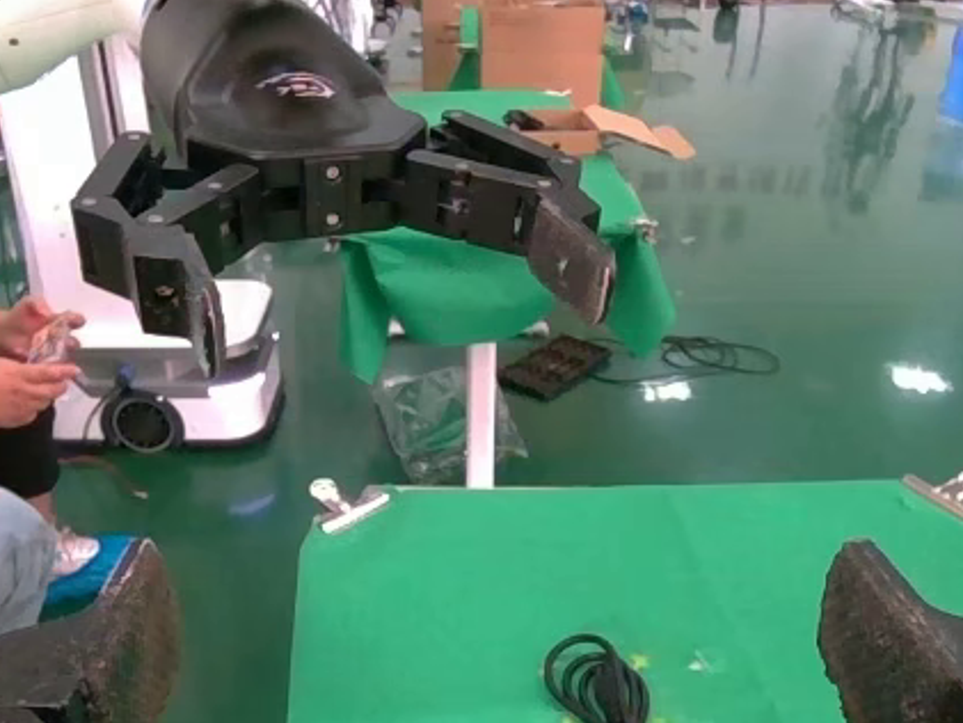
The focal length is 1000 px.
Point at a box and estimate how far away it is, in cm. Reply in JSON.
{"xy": [540, 35], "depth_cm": 241.6}
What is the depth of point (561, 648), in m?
0.730
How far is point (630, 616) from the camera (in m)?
0.766
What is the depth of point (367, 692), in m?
0.699
